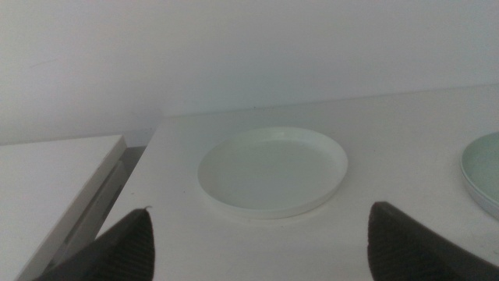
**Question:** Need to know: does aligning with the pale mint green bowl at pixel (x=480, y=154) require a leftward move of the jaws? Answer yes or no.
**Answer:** No

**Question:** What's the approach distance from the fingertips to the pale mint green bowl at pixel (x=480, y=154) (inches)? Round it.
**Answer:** About 11 inches

